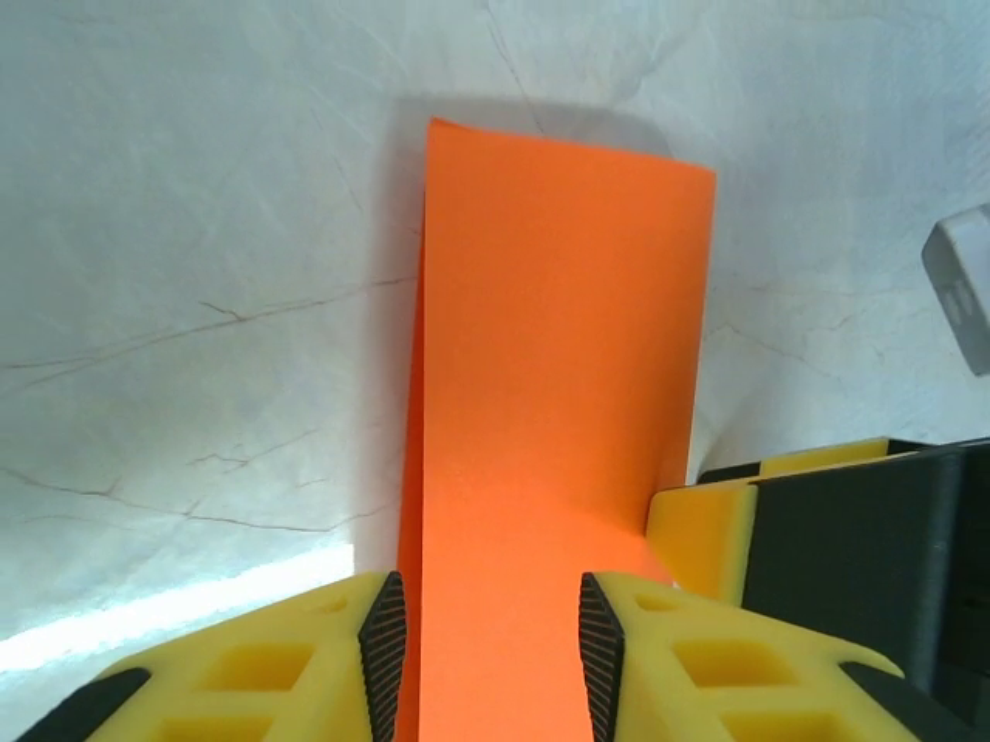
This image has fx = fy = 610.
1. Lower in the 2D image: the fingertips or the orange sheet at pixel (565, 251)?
the fingertips
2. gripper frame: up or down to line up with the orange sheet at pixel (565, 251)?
up
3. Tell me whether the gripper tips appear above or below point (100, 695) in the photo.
above
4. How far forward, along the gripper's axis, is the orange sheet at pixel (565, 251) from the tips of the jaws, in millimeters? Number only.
88
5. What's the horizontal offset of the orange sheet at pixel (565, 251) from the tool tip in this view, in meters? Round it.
right 0.02
